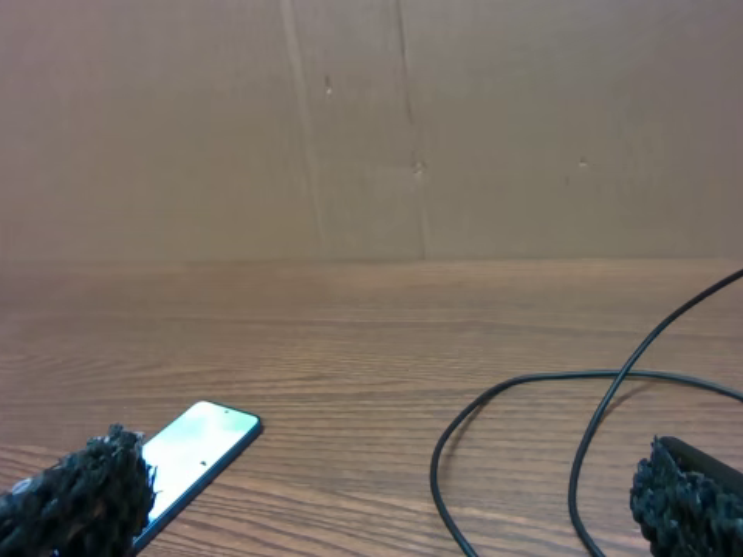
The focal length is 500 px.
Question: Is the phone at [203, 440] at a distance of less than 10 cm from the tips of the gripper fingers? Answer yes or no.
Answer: No.

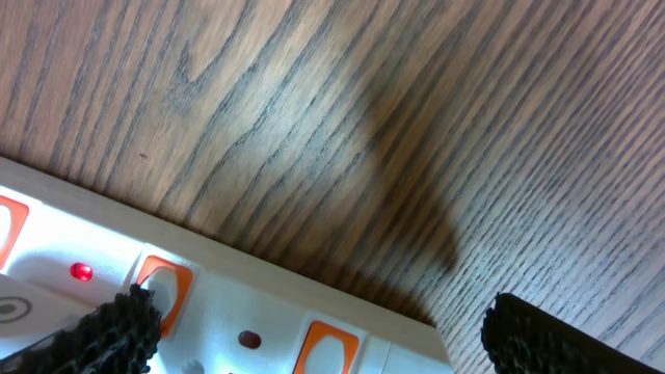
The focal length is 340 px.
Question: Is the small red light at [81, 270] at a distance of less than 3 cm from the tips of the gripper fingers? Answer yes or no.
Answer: No.

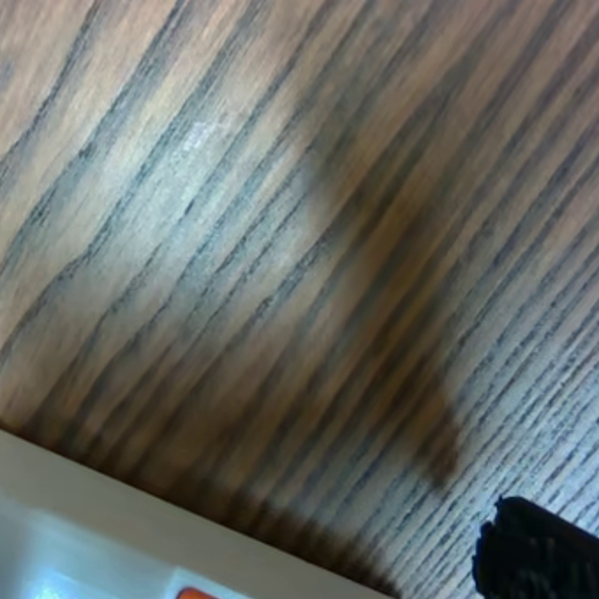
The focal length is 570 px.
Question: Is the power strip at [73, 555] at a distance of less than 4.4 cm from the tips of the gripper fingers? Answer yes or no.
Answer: Yes.

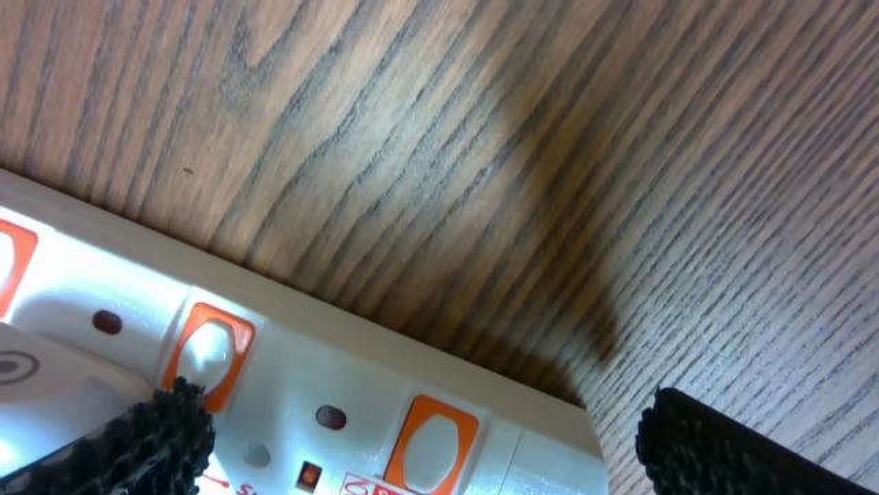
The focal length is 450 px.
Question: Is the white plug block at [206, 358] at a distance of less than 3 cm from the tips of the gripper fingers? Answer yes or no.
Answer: No.

